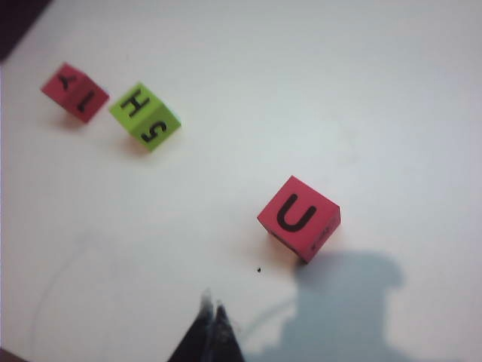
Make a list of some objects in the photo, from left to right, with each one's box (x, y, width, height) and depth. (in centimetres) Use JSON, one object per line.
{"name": "red letter cube", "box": [41, 63, 67, 60], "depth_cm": 43.0}
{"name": "green letter cube", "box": [109, 82, 72, 69], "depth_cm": 38.3}
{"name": "red letter cube", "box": [258, 176, 82, 86], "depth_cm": 28.5}

